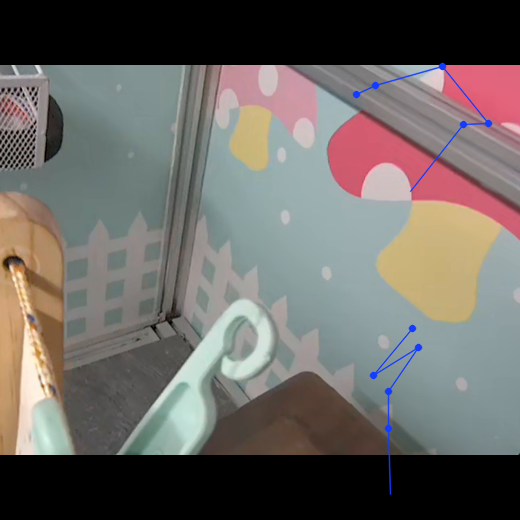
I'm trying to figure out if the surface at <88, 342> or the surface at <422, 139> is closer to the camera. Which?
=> surface at <422, 139>
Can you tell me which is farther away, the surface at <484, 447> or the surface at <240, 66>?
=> surface at <240, 66>
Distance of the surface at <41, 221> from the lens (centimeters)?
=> 15.6
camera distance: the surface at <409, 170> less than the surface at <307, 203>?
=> Yes
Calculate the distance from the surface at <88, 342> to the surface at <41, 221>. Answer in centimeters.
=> 68.9
